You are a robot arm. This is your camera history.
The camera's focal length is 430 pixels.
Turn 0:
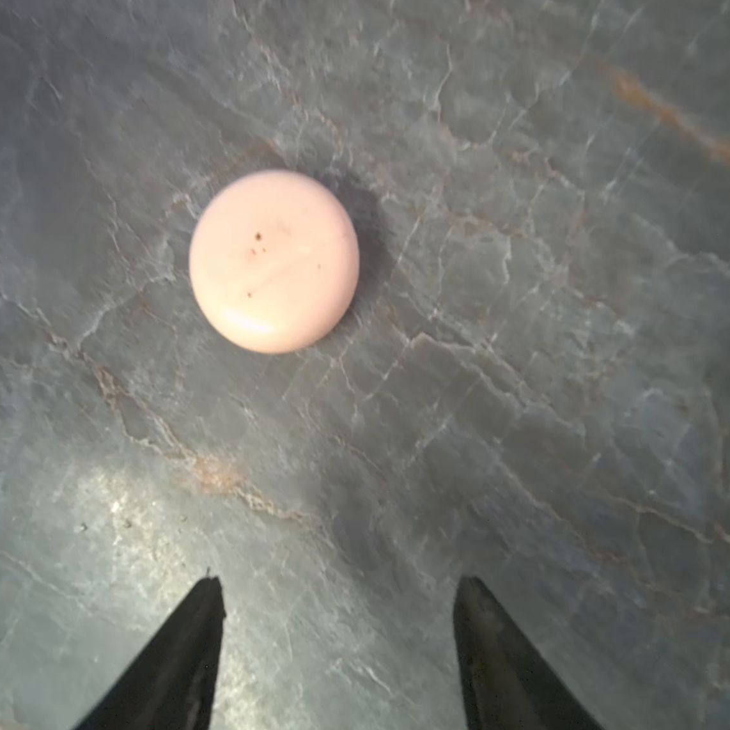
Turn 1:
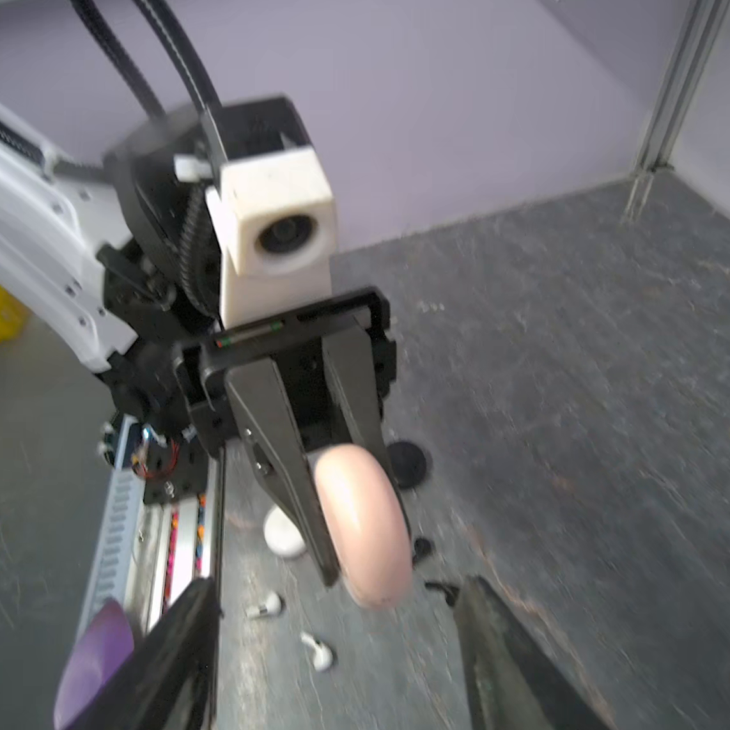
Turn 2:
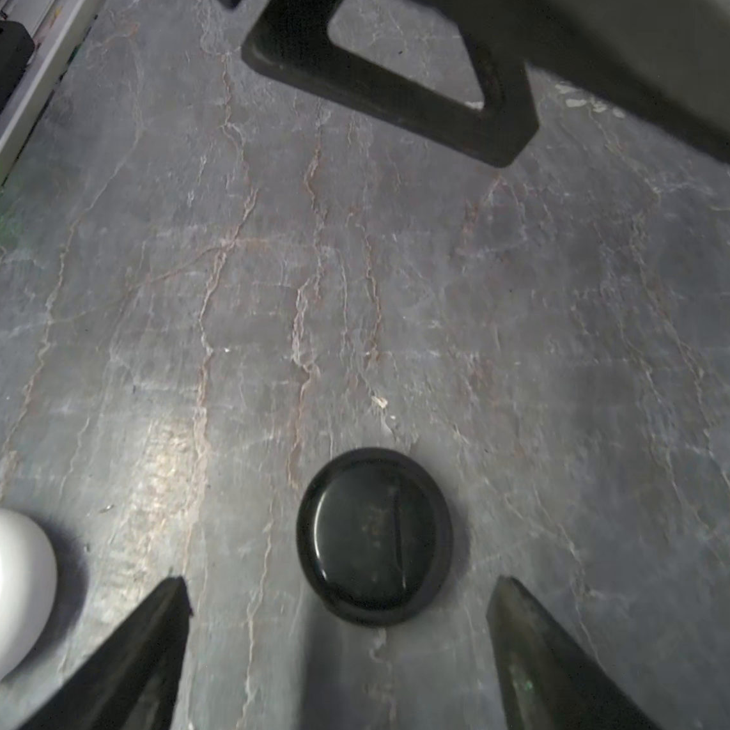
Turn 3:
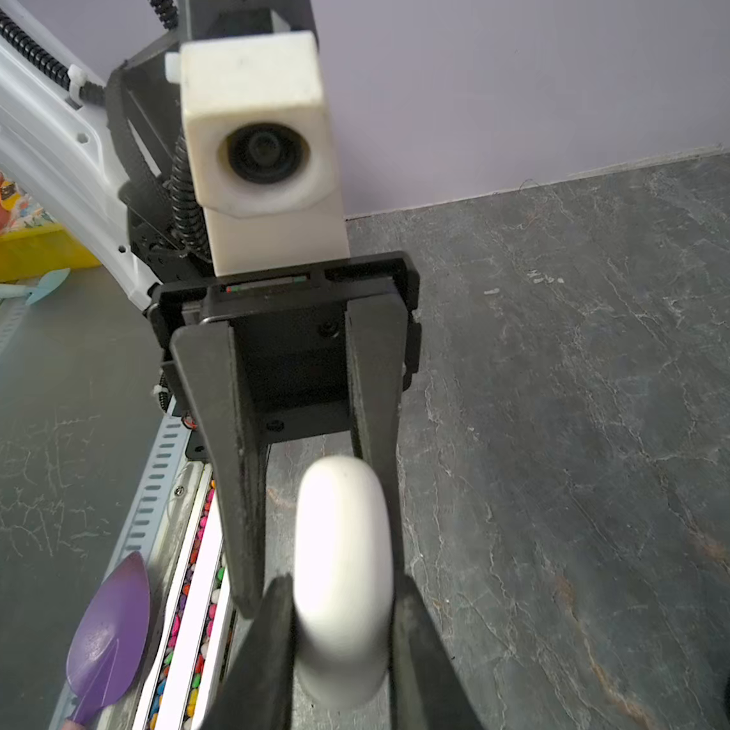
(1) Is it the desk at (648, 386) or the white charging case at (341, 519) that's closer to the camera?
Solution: the white charging case
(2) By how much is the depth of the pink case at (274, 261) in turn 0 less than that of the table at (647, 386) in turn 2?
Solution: 4.7 cm
